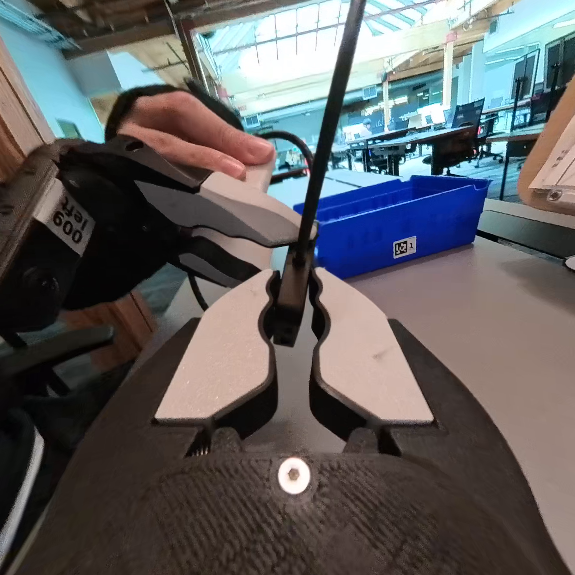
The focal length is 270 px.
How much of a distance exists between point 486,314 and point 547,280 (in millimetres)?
109

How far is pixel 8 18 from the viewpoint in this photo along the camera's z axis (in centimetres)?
317.4

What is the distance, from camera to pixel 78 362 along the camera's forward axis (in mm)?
1705

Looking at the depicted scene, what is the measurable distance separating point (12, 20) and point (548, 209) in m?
5.439

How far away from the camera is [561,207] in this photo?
281mm

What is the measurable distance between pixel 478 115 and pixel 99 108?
5.803 metres

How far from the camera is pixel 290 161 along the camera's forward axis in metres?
4.627

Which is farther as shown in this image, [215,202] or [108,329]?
[108,329]

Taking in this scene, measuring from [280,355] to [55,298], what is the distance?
21.2 cm

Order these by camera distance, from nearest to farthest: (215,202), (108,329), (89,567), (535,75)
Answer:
1. (89,567)
2. (215,202)
3. (108,329)
4. (535,75)

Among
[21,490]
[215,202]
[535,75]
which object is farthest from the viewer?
[535,75]

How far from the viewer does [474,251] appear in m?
0.432

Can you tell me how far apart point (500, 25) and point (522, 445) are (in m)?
7.880

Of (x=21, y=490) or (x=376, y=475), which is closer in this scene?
(x=376, y=475)

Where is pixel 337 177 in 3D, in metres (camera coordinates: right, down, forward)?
(0.275, -0.595, 1.447)

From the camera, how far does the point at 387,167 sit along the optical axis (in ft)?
13.678

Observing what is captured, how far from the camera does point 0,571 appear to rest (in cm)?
22.7

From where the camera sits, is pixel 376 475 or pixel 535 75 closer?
pixel 376 475

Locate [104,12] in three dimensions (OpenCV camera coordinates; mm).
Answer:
(-2568, -3889, 3873)

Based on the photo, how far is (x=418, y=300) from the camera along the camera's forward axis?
0.347 metres

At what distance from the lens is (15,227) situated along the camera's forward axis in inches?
5.47

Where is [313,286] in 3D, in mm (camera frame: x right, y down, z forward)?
(12, 0, 120)

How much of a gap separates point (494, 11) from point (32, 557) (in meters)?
8.040
